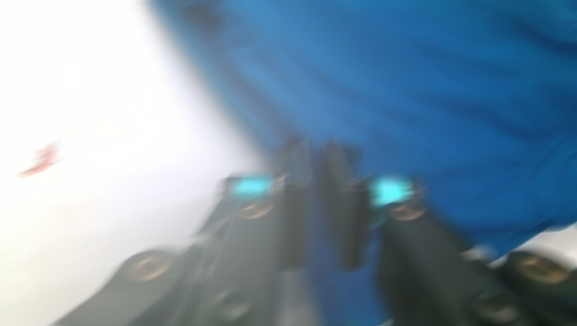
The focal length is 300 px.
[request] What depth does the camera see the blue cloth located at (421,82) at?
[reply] 15.2 centimetres
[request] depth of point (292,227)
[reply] 8.0 centimetres
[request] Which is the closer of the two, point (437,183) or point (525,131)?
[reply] point (437,183)
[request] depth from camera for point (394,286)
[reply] 6.8 centimetres
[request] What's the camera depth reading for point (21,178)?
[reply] 9.8 centimetres
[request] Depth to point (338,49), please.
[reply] 15.1 centimetres
